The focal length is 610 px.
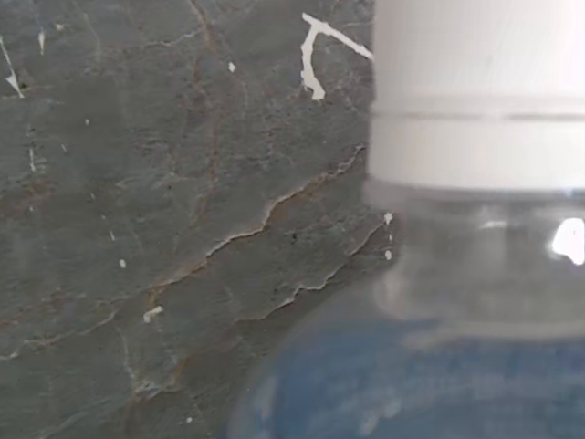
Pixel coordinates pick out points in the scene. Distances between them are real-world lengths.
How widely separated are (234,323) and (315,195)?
0.037 m

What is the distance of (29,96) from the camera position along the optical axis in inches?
7.77

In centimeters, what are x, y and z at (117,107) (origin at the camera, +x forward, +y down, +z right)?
(19.4, -2.9, -4.3)

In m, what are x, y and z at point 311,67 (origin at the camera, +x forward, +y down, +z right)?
(0.188, -0.042, 0.007)

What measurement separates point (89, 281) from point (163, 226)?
0.068ft

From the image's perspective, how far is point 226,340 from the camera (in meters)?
0.180

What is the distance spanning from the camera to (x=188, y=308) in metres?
0.182

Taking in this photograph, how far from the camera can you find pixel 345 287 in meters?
0.177

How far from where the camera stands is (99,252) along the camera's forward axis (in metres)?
0.188

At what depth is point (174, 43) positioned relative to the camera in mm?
195

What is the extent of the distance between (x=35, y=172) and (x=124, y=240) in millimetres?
28

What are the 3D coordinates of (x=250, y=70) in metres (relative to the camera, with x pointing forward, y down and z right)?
(0.190, -0.040, -0.010)

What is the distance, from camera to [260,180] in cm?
18.5

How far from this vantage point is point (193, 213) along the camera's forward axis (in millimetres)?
186

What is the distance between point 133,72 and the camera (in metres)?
0.195
